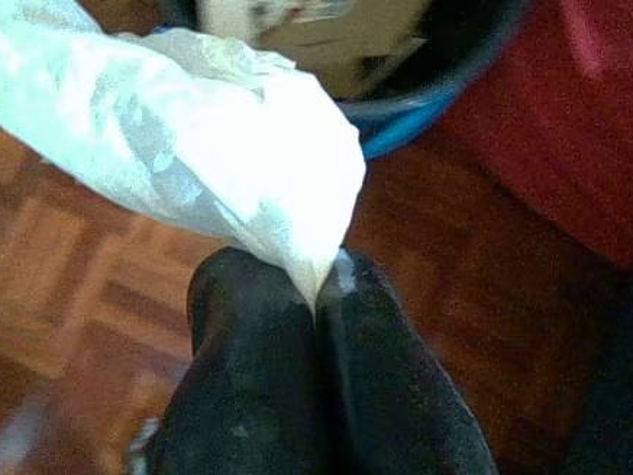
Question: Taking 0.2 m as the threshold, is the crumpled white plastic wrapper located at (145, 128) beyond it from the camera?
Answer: No

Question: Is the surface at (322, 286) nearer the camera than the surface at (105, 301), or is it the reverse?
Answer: The surface at (322, 286) is closer to the camera.

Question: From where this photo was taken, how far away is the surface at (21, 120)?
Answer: Looks like 0.086 m.

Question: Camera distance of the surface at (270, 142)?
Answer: 0.076 m.

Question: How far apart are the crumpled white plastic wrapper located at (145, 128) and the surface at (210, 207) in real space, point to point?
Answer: It comes to 0.014 m.

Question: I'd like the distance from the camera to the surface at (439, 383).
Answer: About 0.065 m from the camera.

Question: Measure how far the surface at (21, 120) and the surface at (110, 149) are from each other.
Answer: Somewhere around 0.018 m.

